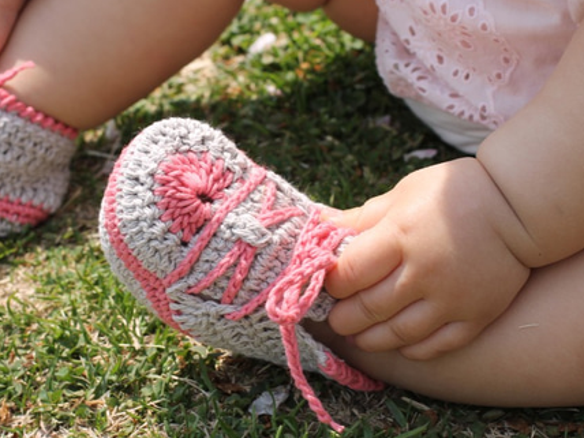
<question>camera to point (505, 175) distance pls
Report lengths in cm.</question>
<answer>42.8 cm</answer>
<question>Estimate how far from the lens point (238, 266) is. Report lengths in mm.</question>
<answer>435 mm</answer>
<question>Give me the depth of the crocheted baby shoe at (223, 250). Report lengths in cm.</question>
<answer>43.5 cm</answer>
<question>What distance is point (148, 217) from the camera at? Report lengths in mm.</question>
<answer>430 mm</answer>
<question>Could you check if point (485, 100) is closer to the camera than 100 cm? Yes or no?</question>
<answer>Yes</answer>
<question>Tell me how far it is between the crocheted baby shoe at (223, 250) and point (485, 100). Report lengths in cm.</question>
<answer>12.1 cm</answer>
